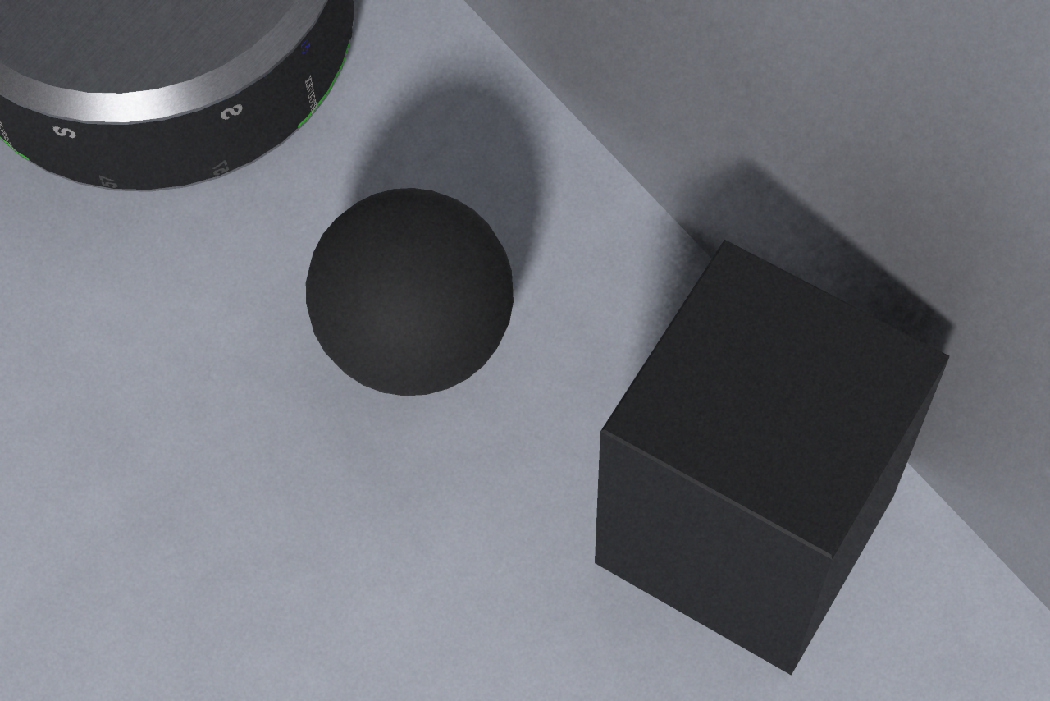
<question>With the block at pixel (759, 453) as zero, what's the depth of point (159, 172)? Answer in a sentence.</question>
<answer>It's 8.6 cm deeper.</answer>
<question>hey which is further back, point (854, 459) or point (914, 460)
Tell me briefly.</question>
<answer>Point (914, 460), I'd say.</answer>
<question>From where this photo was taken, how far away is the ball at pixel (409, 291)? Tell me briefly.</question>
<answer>37.2 cm.</answer>
